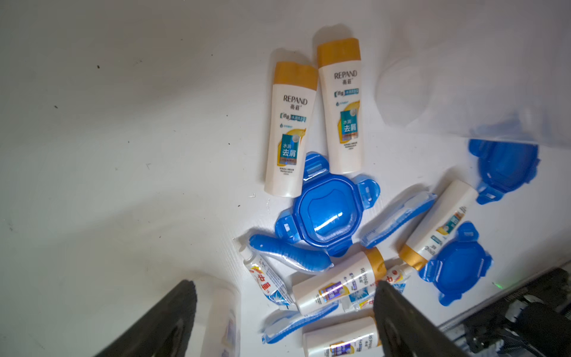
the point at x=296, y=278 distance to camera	26 cm
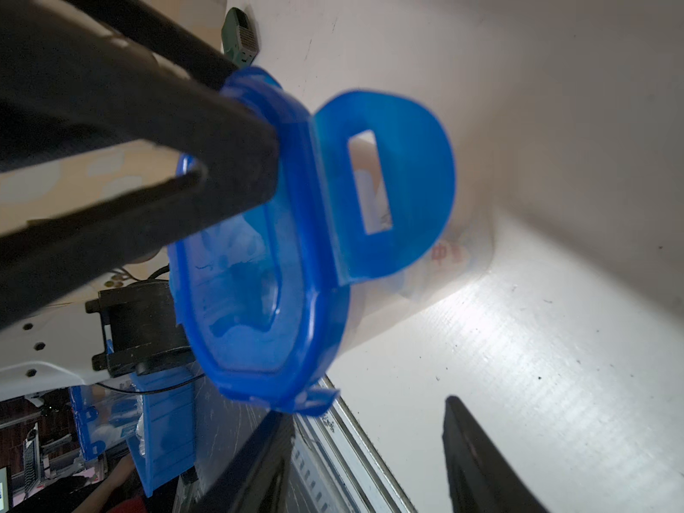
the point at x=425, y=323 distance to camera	20 cm
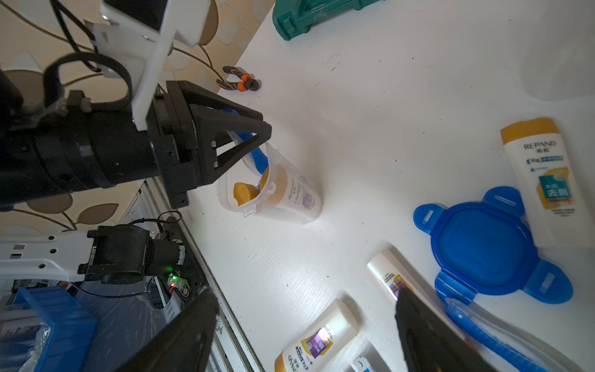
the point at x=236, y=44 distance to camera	62 cm
